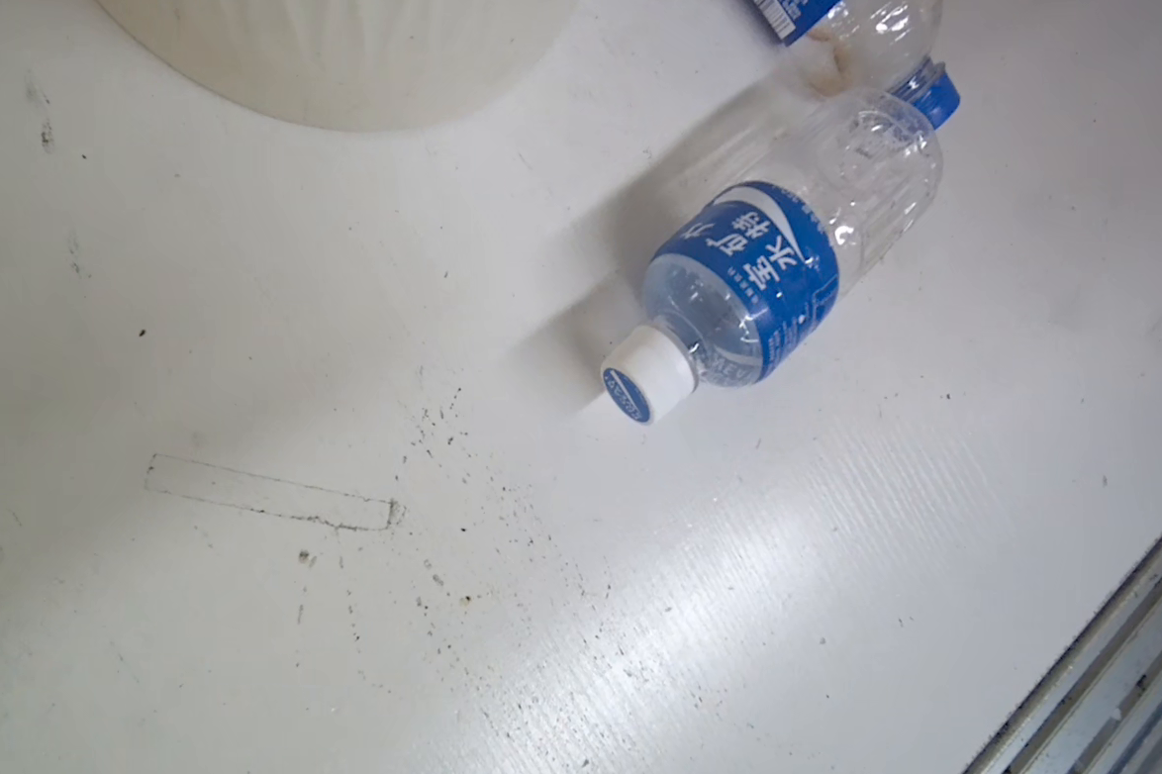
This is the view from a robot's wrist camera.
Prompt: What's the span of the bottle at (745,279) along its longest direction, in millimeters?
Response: I make the bottle at (745,279) about 162 millimeters.

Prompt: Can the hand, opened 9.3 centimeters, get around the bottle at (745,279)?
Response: Yep

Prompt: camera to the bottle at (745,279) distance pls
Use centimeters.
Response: Approximately 23.3 centimeters.

